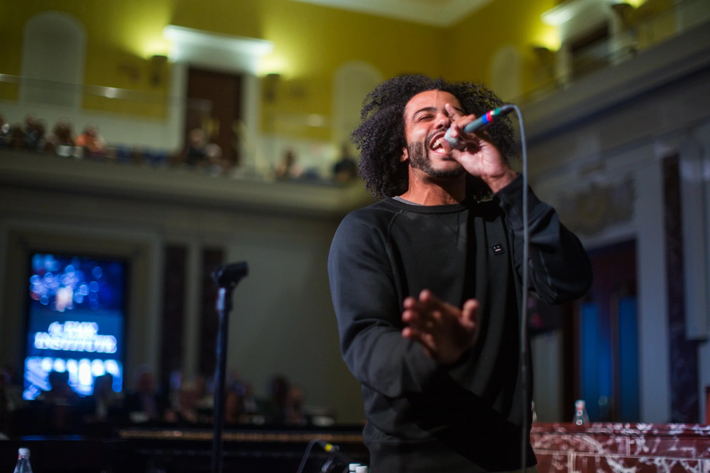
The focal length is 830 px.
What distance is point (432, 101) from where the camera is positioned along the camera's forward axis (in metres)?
2.10

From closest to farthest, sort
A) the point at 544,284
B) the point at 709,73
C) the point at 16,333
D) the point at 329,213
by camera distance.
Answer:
1. the point at 544,284
2. the point at 709,73
3. the point at 16,333
4. the point at 329,213

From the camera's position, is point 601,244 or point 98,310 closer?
point 601,244

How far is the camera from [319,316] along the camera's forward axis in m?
12.8

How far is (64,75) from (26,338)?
4325 millimetres

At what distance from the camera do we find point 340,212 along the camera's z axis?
12555 mm

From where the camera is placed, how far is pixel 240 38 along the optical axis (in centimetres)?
1430

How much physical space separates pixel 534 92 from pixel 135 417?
619cm

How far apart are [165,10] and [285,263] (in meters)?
4.83

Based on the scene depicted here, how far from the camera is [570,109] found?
9.35 m

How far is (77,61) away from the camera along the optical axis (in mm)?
13008

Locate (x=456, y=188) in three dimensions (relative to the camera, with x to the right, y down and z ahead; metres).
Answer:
(0.25, -0.12, 2.03)

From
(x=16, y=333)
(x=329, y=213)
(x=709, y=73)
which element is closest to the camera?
(x=709, y=73)

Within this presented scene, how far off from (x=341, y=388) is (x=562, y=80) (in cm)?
563

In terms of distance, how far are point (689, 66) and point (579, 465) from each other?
5.34 m

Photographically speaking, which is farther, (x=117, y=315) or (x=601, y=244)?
(x=117, y=315)

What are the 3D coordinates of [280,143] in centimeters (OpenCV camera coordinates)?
(-111, -139, 1242)

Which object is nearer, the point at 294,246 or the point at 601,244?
the point at 601,244

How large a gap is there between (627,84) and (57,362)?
25.8 ft

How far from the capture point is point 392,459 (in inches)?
67.3

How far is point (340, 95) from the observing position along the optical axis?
47.6 ft

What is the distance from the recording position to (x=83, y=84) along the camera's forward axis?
12.7 meters

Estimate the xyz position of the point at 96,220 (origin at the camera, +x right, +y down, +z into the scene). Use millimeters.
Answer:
(-3637, -231, 11656)
